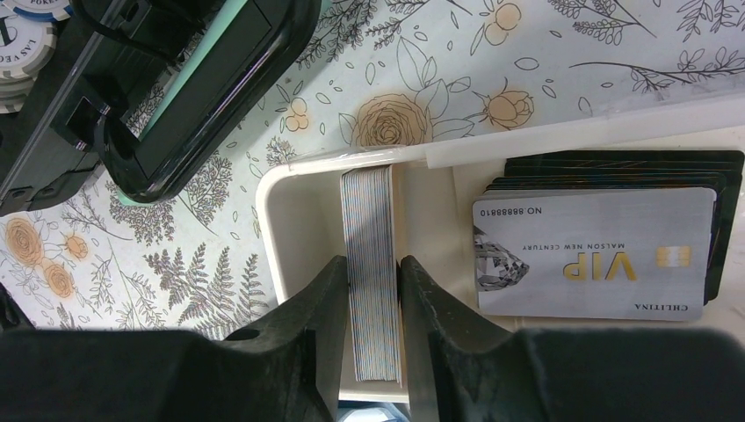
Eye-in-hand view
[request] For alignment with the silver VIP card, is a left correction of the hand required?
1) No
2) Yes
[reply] 1)
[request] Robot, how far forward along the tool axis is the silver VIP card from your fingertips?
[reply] 5 mm
